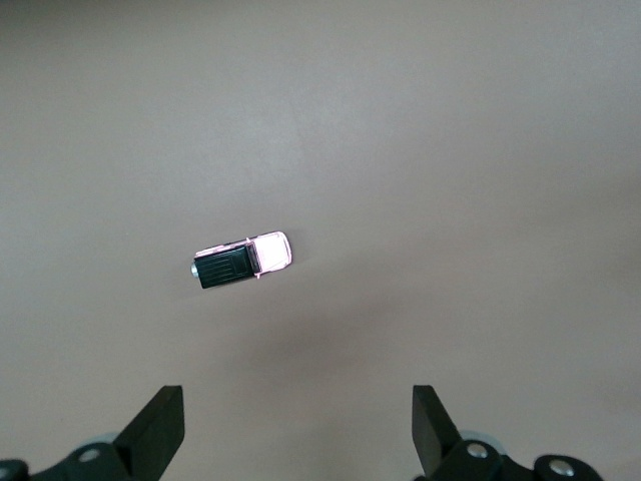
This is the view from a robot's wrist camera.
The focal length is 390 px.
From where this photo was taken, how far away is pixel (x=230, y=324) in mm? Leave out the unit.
564
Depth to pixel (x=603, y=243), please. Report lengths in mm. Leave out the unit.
581
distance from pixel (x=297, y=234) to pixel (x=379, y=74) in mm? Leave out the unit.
248
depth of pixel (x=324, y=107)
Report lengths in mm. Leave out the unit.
534
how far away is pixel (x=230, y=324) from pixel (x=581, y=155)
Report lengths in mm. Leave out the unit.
568
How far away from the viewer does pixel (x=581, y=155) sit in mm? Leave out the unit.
563
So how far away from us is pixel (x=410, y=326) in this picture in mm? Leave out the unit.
579
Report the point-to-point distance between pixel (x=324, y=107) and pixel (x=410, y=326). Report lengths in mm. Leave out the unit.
339
